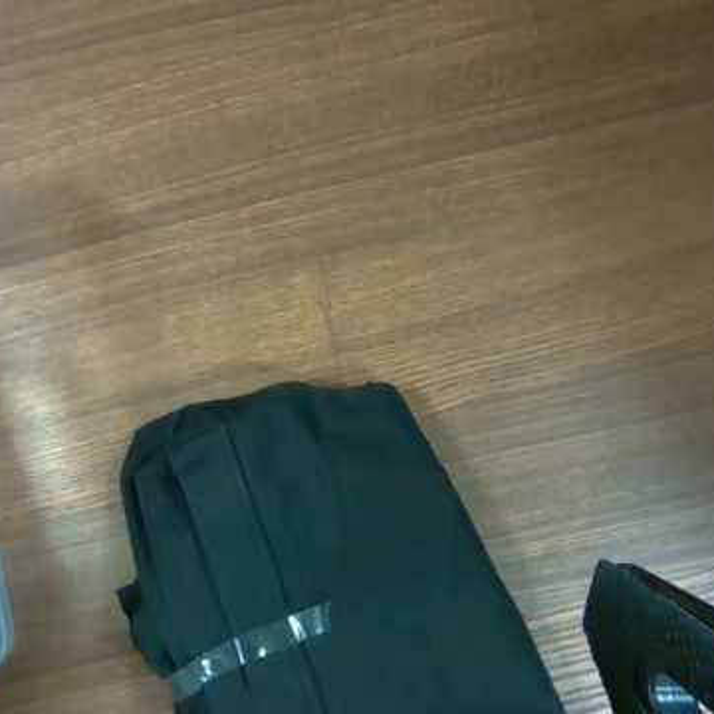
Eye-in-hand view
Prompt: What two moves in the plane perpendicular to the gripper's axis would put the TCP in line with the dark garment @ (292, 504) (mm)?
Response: left 2; down 127

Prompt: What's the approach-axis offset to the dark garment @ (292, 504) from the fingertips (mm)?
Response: 185

